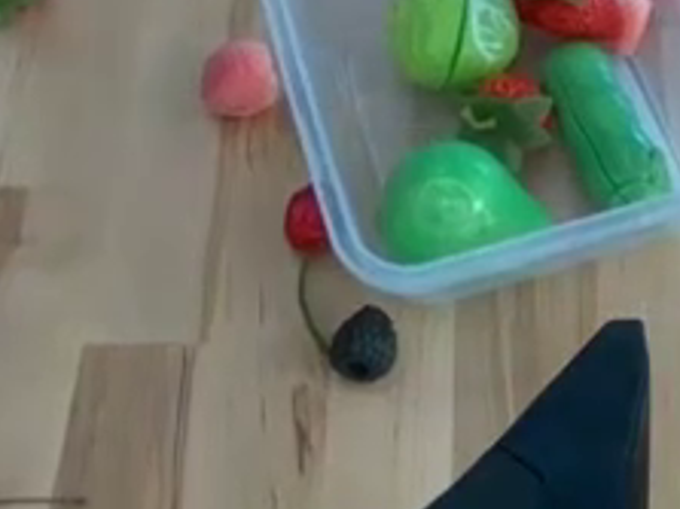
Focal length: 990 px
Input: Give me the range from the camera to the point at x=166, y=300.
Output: 39.1 centimeters.
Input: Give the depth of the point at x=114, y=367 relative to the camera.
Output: 38.4 centimeters.
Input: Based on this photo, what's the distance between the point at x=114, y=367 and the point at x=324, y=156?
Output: 10.9 centimeters.
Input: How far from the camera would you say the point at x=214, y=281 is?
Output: 39.2 centimeters.
